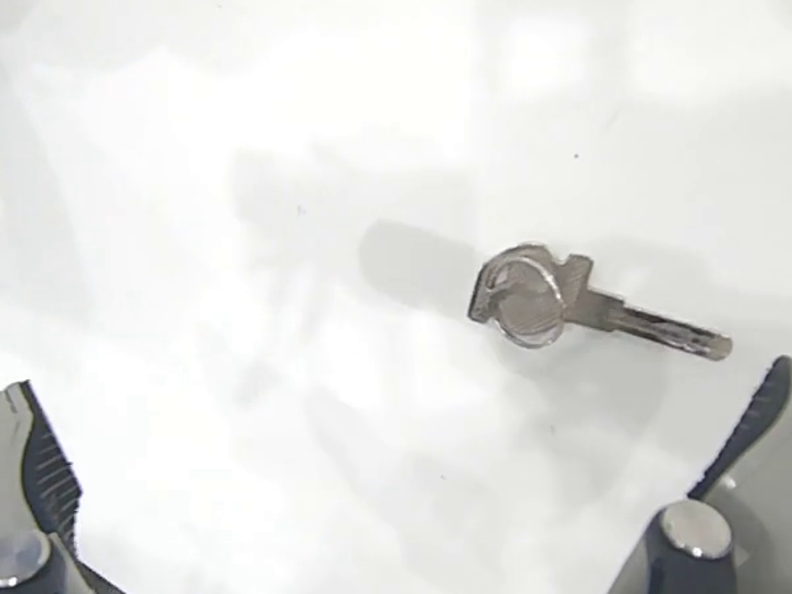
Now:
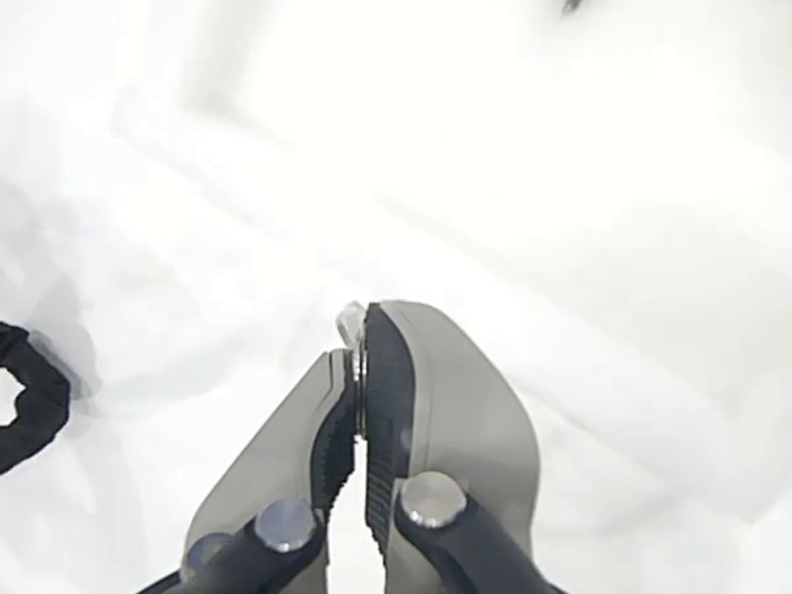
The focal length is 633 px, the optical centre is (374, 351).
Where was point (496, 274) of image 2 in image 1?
out of view
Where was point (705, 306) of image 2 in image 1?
out of view
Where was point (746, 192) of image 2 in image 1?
out of view
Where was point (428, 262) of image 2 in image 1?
out of view
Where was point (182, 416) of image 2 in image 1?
out of view
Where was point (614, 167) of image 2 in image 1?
out of view
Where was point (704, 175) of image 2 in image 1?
out of view
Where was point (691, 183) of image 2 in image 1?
out of view
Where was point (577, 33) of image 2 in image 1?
out of view
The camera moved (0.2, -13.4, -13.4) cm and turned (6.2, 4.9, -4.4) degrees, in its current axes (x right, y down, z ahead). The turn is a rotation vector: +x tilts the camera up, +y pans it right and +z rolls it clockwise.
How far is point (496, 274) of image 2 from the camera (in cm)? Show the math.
Match in image 1: out of view, so can't triangulate
Depth by eye ~ 21.4 cm
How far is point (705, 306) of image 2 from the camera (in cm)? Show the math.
Match in image 1: out of view, so can't triangulate
Depth by eye ~ 20.1 cm
